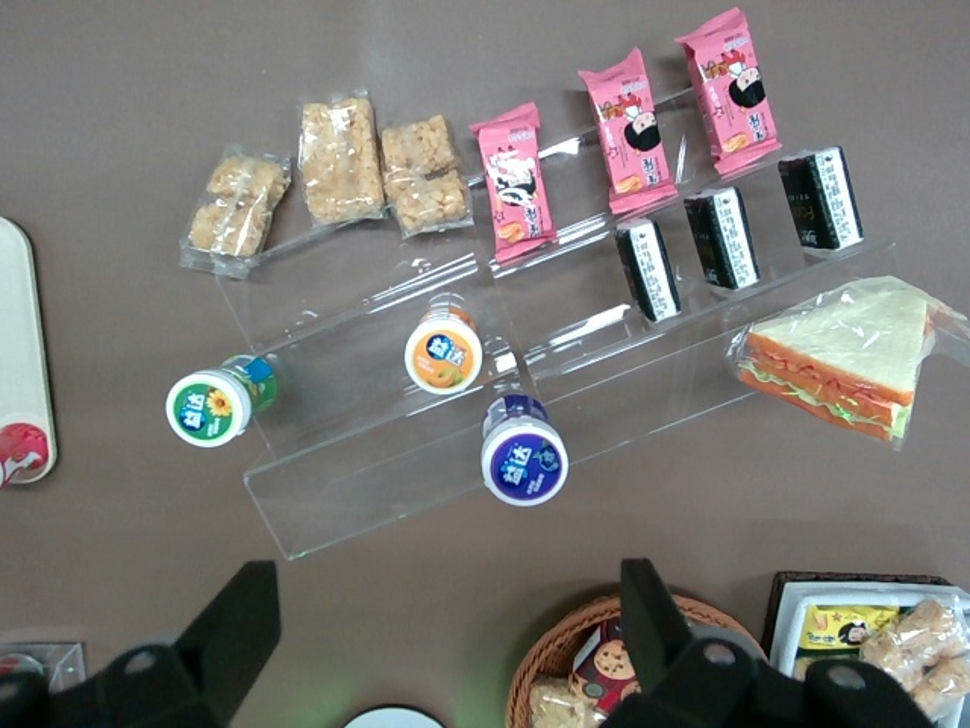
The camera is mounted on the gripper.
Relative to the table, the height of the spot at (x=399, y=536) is 0 millimetres.
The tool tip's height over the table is 437 millimetres.
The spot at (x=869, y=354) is 217 millimetres above the table.
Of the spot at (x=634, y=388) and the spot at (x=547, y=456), the spot at (x=634, y=388) is lower.
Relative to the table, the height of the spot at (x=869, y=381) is 233 millimetres.
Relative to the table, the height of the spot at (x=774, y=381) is 178 millimetres.
